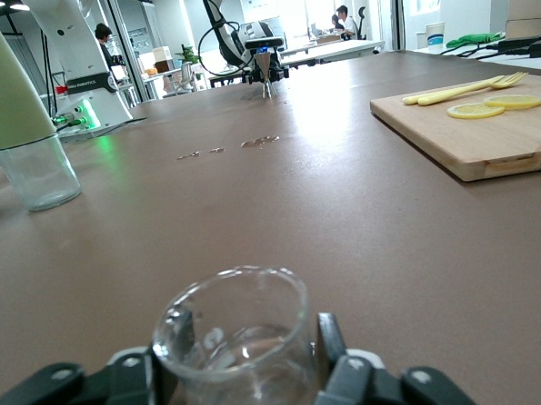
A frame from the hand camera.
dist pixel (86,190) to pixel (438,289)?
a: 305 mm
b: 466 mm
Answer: b
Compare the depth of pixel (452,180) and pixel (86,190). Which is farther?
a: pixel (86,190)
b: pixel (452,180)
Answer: a
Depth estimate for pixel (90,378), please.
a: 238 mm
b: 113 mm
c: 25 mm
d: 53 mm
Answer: b
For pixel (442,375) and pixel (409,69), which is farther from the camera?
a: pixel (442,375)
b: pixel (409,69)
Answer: b
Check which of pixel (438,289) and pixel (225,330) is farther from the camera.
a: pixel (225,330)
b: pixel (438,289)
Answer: b
